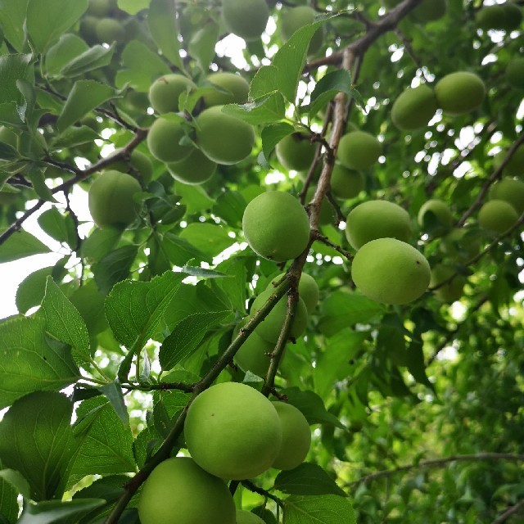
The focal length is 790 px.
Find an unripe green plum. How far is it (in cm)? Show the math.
Pixel: (232, 431)
Endpoints: (198, 395), (268, 467)
Size in the image = √((268 − 198)² + (467 − 395)²) = 100 px
Real size ≈ 3.8 cm
Depth = focal length × real size / size in the image = 790 × 3.8 / 100 = 30.0 cm
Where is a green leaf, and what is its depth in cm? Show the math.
Pixel: (58, 511)
Endpoints: (20, 517), (104, 503)
Size in the image = √((104 − 20)² + (517 − 503)²) = 85 px
Real size ≈ 2.8 cm
Depth = focal length × real size / size in the image = 790 × 2.8 / 85 = 26.0 cm
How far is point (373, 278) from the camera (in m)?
0.375
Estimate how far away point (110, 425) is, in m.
0.349
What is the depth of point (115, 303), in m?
0.336
